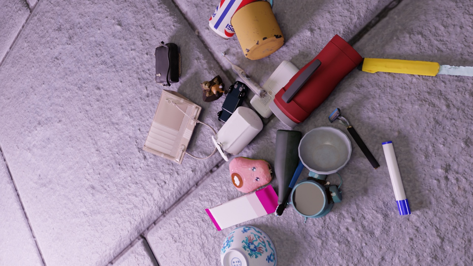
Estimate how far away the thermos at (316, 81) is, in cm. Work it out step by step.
Edge pixels: (278, 118), (351, 46)
True size across the view ≈ 21.2 cm
Size in pixels = √((351 - 278)² + (118 - 46)²) = 103 px
Focal length ≈ 340 px
Distance from the camera = focal length · true size / size in pixels = 340 · 21.2 / 103 = 70.0 cm
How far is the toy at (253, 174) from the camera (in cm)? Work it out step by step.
Edge pixels: (229, 174), (272, 174)
True size across the view ≈ 10.1 cm
Size in pixels = 272 - 229 = 43 px
Distance from the camera = focal length · true size / size in pixels = 340 · 10.1 / 43 = 79.9 cm
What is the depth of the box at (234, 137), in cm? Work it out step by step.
Edge pixels: (255, 112), (218, 151)
True size across the view ≈ 12.8 cm
Size in pixels = √((255 - 218)² + (151 - 112)²) = 54 px
Distance from the camera = focal length · true size / size in pixels = 340 · 12.8 / 54 = 80.6 cm
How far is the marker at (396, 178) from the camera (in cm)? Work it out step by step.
Edge pixels: (385, 141), (405, 214)
True size across the view ≈ 14.7 cm
Size in pixels = √((405 - 385)² + (214 - 141)²) = 76 px
Distance from the camera = focal length · true size / size in pixels = 340 · 14.7 / 76 = 65.8 cm
